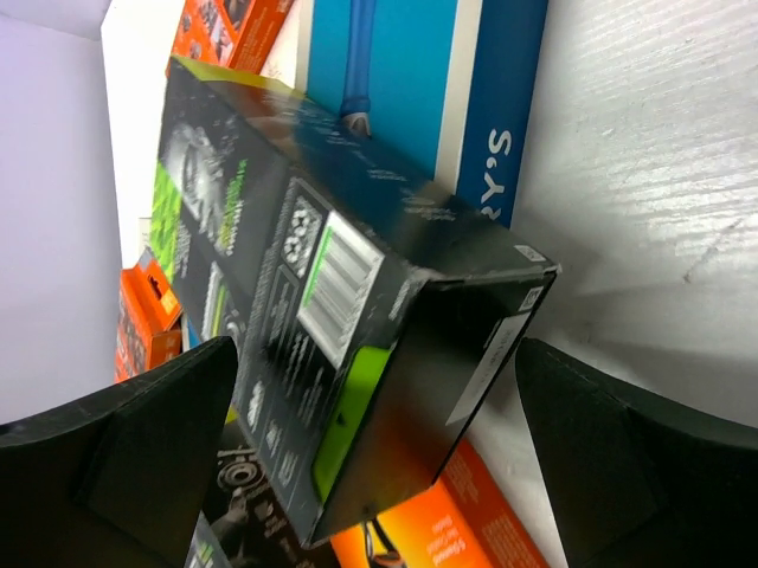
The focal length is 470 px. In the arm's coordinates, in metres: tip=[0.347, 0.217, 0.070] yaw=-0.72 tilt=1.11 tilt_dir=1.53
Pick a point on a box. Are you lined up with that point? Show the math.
Box: at (374, 302)
Where the gripper would land if lowered vertically: (367, 340)
Gap right in the image ≈ 0.037 m
Gap up in the image ≈ 0.019 m
Image right, in the arm's axes = (cos(yaw), sin(yaw)) = (cos(-0.72), sin(-0.72)) = (0.752, -0.659)
Image up, in the arm's axes = (-sin(yaw), cos(yaw)) = (0.659, 0.752)
Move = gap right * image right + gap up * image up = 0.037 * (0.752, -0.659) + 0.019 * (0.659, 0.752) = (0.040, -0.010) m
Target = tip + move = (0.347, 0.217) + (0.040, -0.010) = (0.387, 0.207) m
Length of the move = sqrt(0.040^2 + (-0.010)^2) = 0.041 m
Lined up (within 0.02 m)? 0.041 >= 0.02, so no
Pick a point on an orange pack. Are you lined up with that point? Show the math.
Orange pack: at (462, 523)
Where the gripper would land if lowered vertically: (367, 340)
Gap right in the image ≈ 0.011 m
Gap up in the image ≈ -0.072 m
Image right, in the arm's axes = (cos(yaw), sin(yaw)) = (cos(-0.72), sin(-0.72)) = (0.752, -0.659)
Image up, in the arm's axes = (-sin(yaw), cos(yaw)) = (0.659, 0.752)
Move = gap right * image right + gap up * image up = 0.011 * (0.752, -0.659) + (-0.072) * (0.659, 0.752) = (-0.039, -0.061) m
Target = tip + move = (0.347, 0.217) + (-0.039, -0.061) = (0.308, 0.156) m
Length of the move = sqrt((-0.039)^2 + (-0.061)^2) = 0.072 m
Lined up (within 0.02 m)? 0.072 >= 0.02, so no
